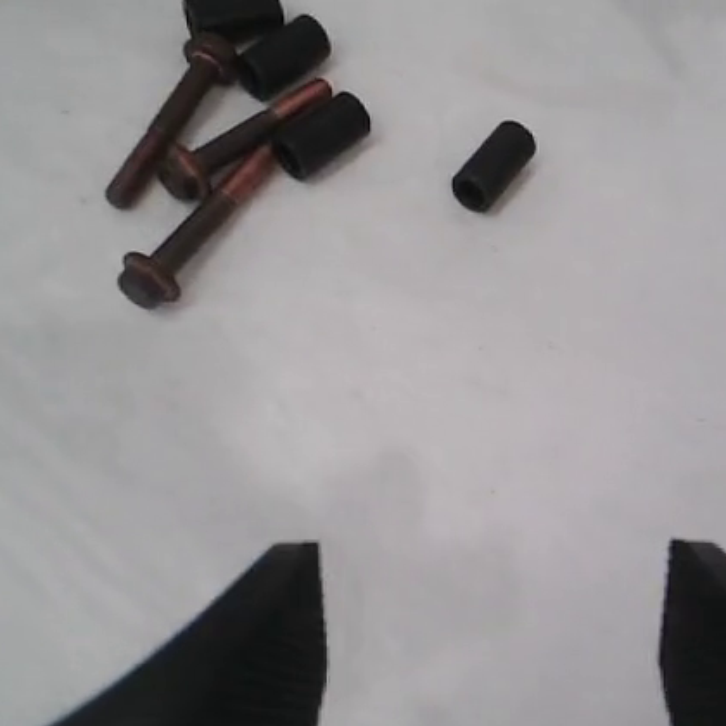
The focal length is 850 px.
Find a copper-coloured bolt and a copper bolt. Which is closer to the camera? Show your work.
Copper-coloured bolt: pixel (211, 56), depth ≈ 30.4 cm
Copper bolt: pixel (146, 280), depth ≈ 26.1 cm
Comparison: 26.1 < 30.4
Closer: copper bolt
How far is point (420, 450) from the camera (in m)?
0.270
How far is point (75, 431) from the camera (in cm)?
25.2
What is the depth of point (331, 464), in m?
0.262
